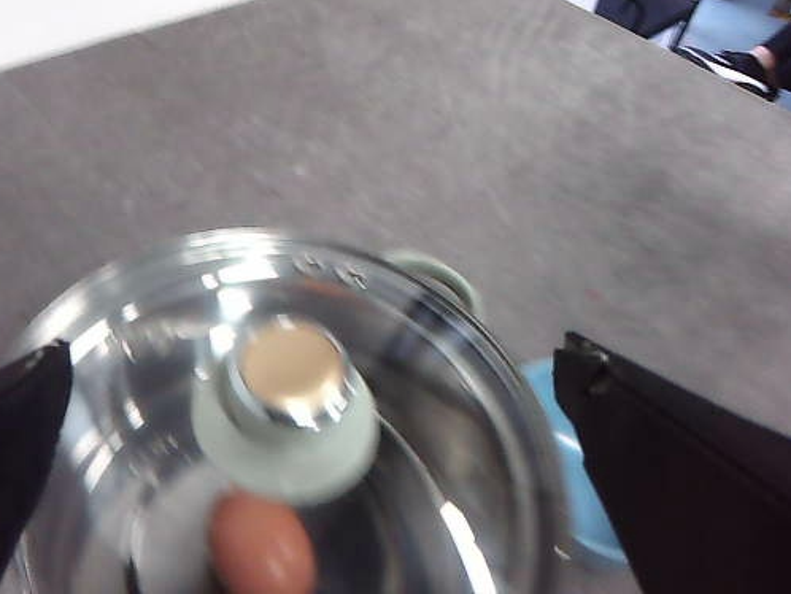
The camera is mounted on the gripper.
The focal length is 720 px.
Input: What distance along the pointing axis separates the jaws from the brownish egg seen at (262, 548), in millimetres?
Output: Approximately 133 mm
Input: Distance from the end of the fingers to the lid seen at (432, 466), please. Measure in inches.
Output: Approximately 10.8 in
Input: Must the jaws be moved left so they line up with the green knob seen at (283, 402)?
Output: Yes
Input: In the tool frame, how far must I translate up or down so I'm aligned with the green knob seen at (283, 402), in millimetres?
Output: Down by 78 mm
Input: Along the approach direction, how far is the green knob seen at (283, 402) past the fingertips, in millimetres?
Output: Approximately 98 mm
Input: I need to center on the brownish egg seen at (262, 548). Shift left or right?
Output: Left
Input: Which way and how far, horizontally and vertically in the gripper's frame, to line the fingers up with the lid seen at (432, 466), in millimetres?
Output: Right by 61 mm, down by 184 mm
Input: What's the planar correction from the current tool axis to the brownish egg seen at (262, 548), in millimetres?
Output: Left by 24 mm, down by 179 mm
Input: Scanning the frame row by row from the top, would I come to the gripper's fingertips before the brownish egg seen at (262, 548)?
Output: Yes
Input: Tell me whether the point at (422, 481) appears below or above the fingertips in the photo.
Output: Below
